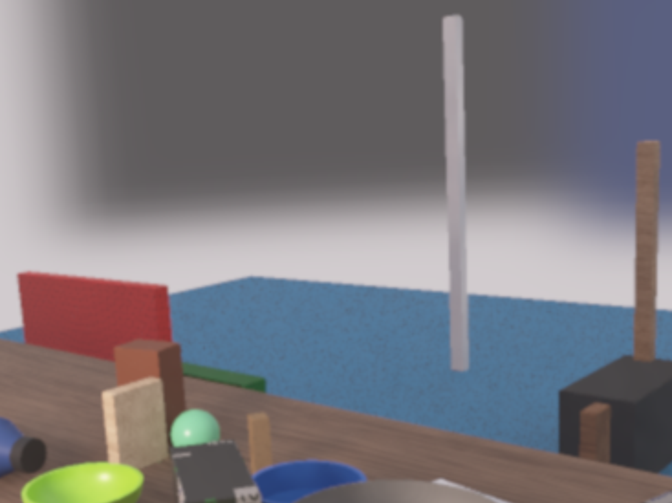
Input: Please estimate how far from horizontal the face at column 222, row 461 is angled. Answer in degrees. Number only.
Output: 0
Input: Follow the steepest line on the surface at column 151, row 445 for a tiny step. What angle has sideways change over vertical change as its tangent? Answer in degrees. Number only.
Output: 0
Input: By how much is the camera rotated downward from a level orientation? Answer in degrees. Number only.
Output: 7
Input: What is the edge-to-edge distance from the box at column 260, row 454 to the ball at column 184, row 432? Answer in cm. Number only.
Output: 4.7
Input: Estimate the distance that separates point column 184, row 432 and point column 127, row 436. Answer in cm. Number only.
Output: 4.9
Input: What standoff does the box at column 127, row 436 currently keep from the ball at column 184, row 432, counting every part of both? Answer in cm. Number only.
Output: 0.5
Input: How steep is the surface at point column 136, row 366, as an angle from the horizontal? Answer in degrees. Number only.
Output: 90
